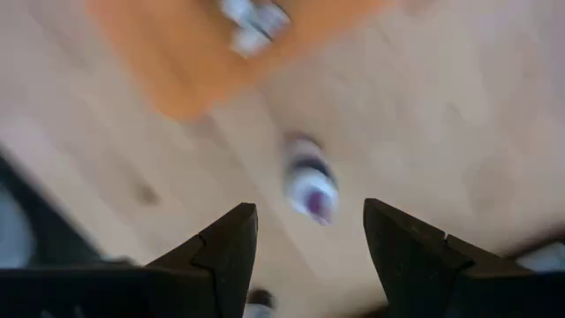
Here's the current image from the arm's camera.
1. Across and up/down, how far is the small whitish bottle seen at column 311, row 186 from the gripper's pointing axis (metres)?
It's 0.013 meters right and 0.056 meters down in the gripper's frame.
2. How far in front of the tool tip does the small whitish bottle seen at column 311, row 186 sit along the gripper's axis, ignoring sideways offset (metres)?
0.135 meters from the fingertips.
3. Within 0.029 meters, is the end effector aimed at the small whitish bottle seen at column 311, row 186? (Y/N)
N
